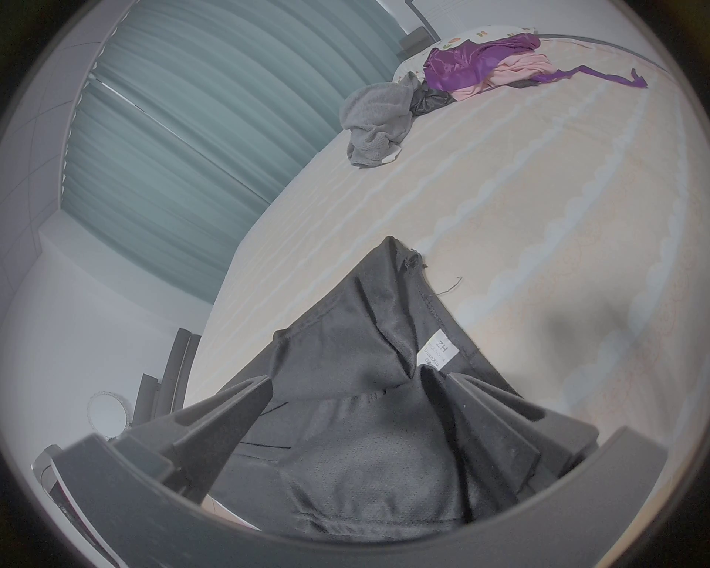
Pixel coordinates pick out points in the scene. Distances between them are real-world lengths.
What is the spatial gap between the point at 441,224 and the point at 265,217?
3.644 feet

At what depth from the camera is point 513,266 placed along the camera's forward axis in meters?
0.105

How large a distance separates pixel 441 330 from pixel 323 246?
0.742 feet

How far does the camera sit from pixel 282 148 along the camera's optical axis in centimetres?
120.4

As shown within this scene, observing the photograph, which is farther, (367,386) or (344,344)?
(344,344)

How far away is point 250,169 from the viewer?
125.3 cm

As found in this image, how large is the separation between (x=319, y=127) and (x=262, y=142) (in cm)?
43.4

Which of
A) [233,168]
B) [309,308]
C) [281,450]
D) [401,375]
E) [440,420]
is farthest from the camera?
[233,168]

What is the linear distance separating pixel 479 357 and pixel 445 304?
0.146 feet

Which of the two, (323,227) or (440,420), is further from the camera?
(323,227)

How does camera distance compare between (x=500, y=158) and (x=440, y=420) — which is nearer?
(x=440, y=420)

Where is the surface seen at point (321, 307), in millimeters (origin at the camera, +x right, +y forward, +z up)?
(-36, 207, -25)

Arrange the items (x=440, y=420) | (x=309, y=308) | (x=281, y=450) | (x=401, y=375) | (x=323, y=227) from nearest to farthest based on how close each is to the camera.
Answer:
(x=440, y=420), (x=401, y=375), (x=281, y=450), (x=309, y=308), (x=323, y=227)

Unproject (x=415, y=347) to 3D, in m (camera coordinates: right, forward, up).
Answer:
(0.041, 0.122, -0.042)

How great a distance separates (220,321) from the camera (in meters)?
0.578

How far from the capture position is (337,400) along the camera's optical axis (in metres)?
0.138

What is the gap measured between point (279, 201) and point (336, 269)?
0.943 metres

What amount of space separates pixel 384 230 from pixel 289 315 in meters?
0.175

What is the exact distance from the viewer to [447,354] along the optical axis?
109 millimetres

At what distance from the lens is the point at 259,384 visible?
77 mm

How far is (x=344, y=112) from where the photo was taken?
0.329m

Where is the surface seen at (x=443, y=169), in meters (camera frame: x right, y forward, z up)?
(0.106, 0.195, 0.137)

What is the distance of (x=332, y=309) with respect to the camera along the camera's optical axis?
19.2 cm
